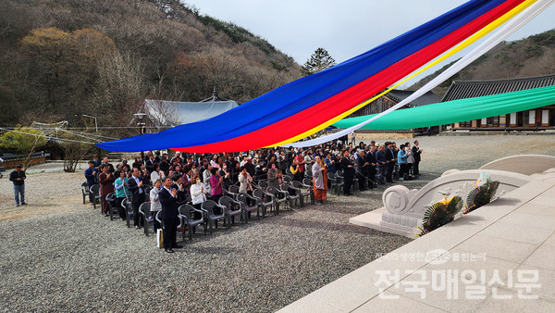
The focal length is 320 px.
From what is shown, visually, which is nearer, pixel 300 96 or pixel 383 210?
pixel 300 96

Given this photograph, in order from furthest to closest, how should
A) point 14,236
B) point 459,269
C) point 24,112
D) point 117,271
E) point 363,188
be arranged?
point 24,112 → point 363,188 → point 14,236 → point 117,271 → point 459,269

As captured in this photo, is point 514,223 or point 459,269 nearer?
point 459,269

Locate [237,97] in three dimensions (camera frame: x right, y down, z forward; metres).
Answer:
(-5.87, -8.57, 47.09)

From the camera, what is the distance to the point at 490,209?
5555 mm

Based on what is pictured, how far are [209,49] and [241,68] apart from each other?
13638mm

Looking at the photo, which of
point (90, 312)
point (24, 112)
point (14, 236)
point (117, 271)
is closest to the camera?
point (90, 312)

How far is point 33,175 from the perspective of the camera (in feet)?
65.2

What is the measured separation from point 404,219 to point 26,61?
44149 mm

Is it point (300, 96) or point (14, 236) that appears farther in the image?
point (14, 236)

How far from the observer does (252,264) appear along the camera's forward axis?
20.0ft

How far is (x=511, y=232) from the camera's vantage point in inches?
175

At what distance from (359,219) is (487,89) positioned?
33572 mm

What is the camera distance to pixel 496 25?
4895 mm

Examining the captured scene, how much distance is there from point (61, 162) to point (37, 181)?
11.5 metres

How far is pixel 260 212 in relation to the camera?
407 inches

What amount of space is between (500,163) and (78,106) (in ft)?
130

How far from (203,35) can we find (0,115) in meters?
50.7

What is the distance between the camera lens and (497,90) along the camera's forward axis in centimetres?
3353

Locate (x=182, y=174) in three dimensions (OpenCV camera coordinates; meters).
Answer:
(-3.24, 0.62, 11.03)

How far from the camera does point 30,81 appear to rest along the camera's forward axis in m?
35.9

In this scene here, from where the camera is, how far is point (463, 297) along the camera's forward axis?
2.99 meters

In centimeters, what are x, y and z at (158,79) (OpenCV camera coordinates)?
(-1765, -1147, 4794)
